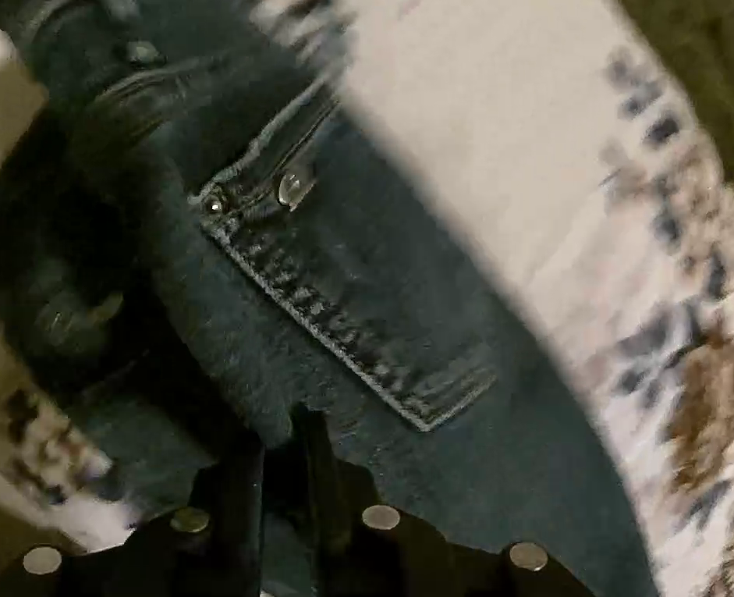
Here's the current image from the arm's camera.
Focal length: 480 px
Operator: Find the depth of pixel <619, 412>. I need it in centimetres.
Robot: 28.3cm
Operator: Please report the distance between the lens and the patterned bedspread located at <469, 26>. I need it in centimetres. If something is missing from the image, reply "None".
Robot: 22.7cm
Operator: Pixel <629, 370>: more than 60cm from the lens or not? Reply YES or NO.
Robot: NO
